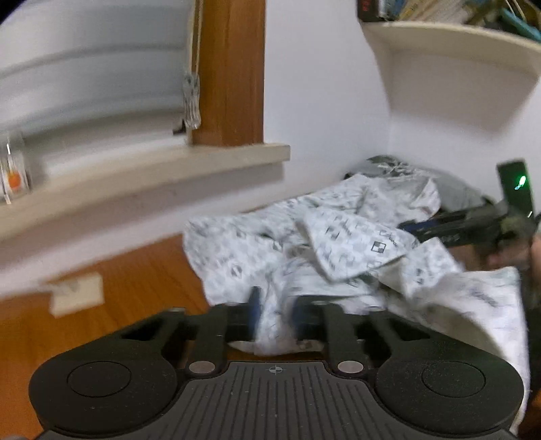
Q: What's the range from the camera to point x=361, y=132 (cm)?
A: around 63.5 centimetres
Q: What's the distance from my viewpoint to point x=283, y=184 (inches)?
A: around 18.9 inches
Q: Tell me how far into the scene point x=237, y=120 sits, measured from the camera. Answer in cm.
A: around 35.2 centimetres
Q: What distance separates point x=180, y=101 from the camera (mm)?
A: around 353 millimetres
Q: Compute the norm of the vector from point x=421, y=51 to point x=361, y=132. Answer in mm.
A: around 407 millimetres
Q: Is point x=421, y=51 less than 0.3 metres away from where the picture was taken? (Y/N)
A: N
